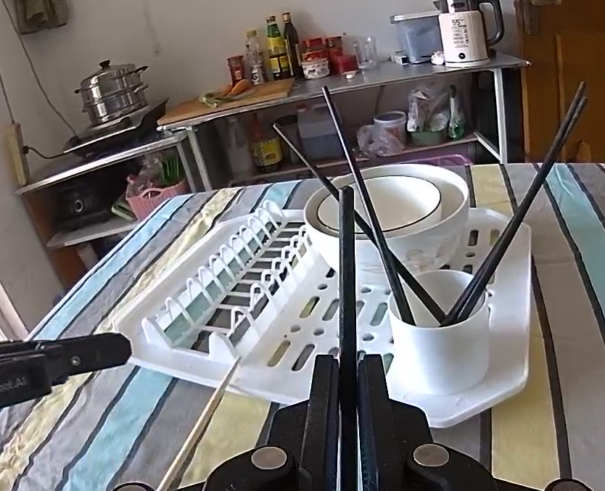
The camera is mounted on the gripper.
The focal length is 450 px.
I need to know if the spot at pixel (x=35, y=51) is closer than 4 m to the camera. Answer yes or no. Yes
Estimate the distance from the camera to the spot at pixel (x=87, y=205). 1.61 m
Figure out whether the spot at pixel (x=53, y=205) or the spot at pixel (x=215, y=399) is nearer the camera. The spot at pixel (x=215, y=399)
Quick one: how much further out is the spot at pixel (x=354, y=10) than the spot at pixel (x=85, y=462)? 1.25 m
How far away does the spot at pixel (x=389, y=344) sit from the point where this was shot? 0.35 m
Determine the distance from the spot at pixel (x=53, y=205) to the spot at pixel (x=87, y=205). 0.17 m
What is the Euclidean distance between the spot at pixel (x=35, y=51) and the spot at pixel (x=215, y=399)? 1.96 m
